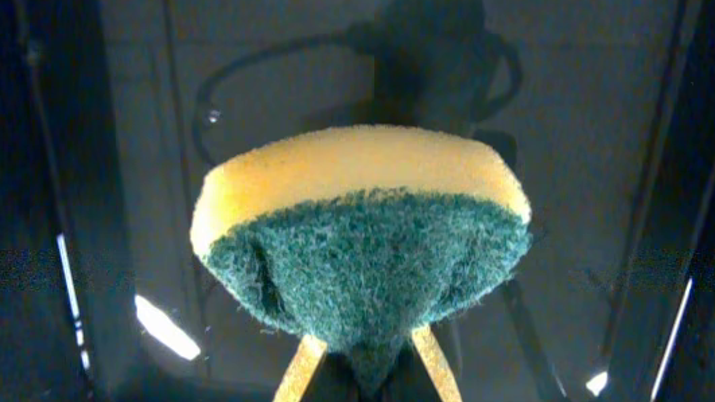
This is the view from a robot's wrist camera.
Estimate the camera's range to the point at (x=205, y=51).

Close to 11.2 centimetres.

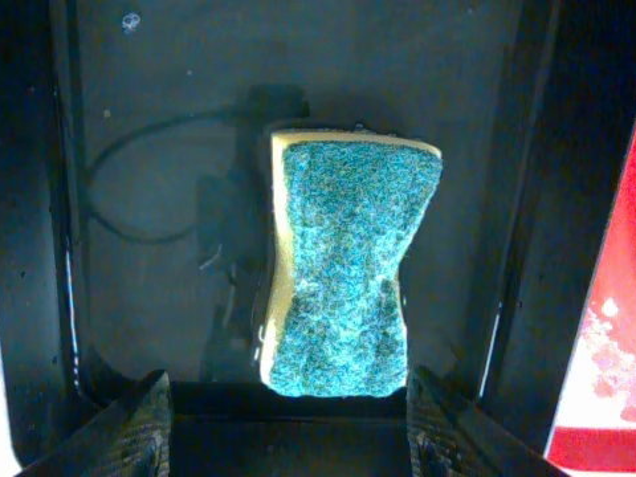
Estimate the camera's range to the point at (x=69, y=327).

Close to 16.2 centimetres.

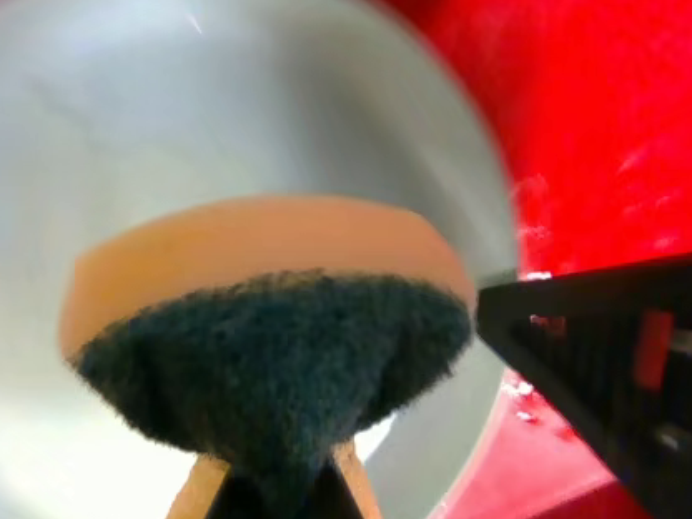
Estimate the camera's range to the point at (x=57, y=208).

Close to 13.4 centimetres.

